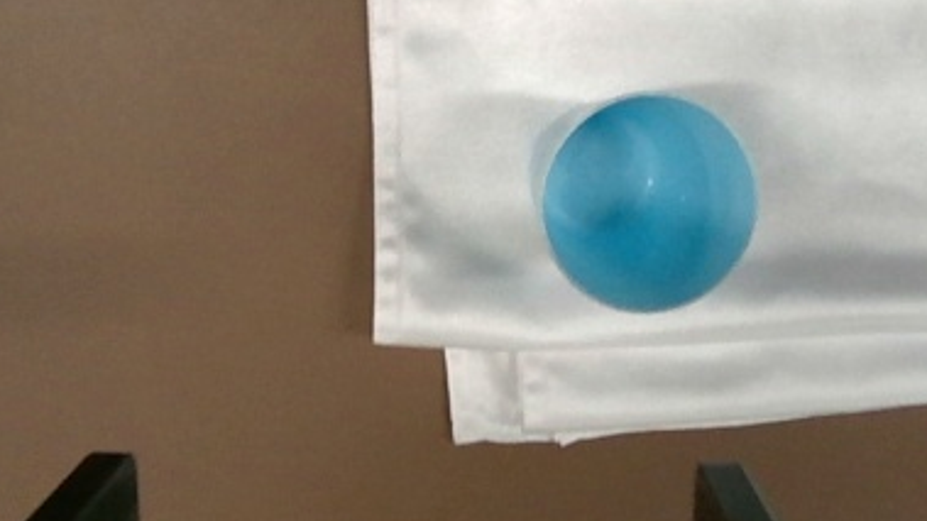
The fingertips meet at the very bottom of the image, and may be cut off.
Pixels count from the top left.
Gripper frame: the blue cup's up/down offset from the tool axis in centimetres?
up by 2.5
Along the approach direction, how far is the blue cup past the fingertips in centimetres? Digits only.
22.2
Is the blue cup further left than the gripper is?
Nope.
